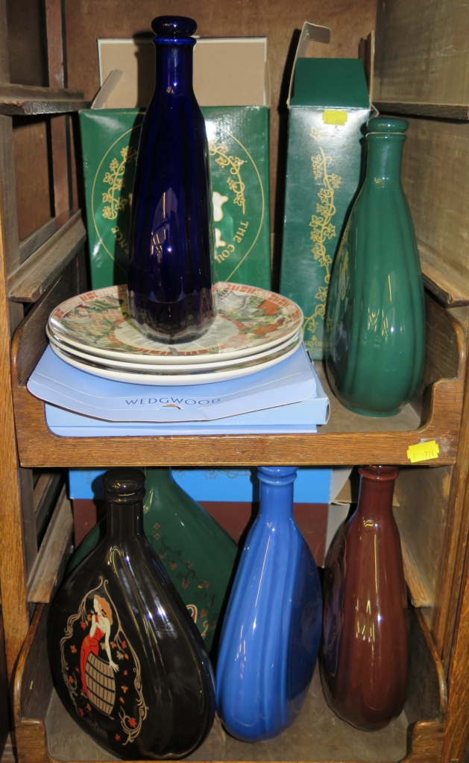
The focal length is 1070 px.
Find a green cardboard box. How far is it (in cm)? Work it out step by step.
Pixel: (319, 181)
Endpoints: (310, 355), (333, 59)
Span in the image = sqrt((333 - 310)^2 + (355 - 59)^2) = 297 px
Physical span ≈ 29.2 cm
Distance = focal length * physical span / span in the image = 1070 * 29.2 / 297 = 105.2 cm
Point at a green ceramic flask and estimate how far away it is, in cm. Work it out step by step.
Pixel: (376, 288)
Endpoints: (372, 414), (385, 119)
Span in the image = sqrt((385 - 372)^2 + (414 - 119)^2) = 295 px
Physical span ≈ 26.6 cm
Distance = focal length * physical span / span in the image = 1070 * 26.6 / 295 = 96.5 cm
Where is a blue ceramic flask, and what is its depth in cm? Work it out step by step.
Pixel: (171, 199)
Endpoints: (168, 341), (174, 16)
Span in the image = sqrt((174 - 168)^2 + (341 - 16)^2) = 325 px
Physical span ≈ 28.1 cm
Distance = focal length * physical span / span in the image = 1070 * 28.1 / 325 = 92.5 cm
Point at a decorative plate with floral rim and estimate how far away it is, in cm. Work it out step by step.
Pixel: (222, 337)
Endpoints: (51, 328), (300, 323)
Span in the image = sqrt((300 - 51)^2 + (328 - 323)^2) = 249 px
Physical span ≈ 23.1 cm
Distance = focal length * physical span / span in the image = 1070 * 23.1 / 249 = 99.3 cm
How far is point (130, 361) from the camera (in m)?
0.918
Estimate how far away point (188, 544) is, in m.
1.097
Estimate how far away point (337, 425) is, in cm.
97.8
